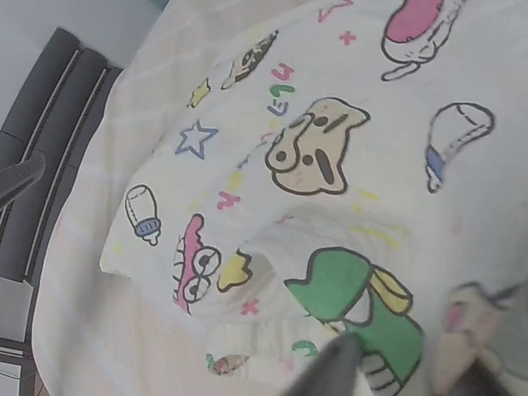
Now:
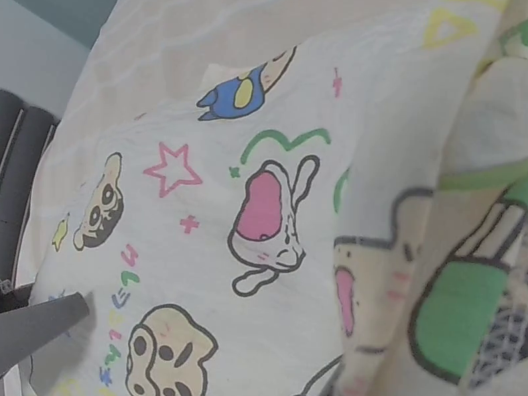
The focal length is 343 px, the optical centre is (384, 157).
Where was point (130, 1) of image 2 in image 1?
out of view
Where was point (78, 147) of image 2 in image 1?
[172, 63]
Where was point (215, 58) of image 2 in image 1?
out of view
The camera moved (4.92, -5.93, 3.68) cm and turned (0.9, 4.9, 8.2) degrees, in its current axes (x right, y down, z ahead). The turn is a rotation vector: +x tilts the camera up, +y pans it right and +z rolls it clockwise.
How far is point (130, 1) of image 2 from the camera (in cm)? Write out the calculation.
Same point in image 1: out of view, so can't triangulate
Depth ≈ 47.2 cm
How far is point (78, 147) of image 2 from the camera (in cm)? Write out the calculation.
Same point in image 1: (172, 63)
Lens distortion: too large to triangulate
Depth ≈ 32.0 cm
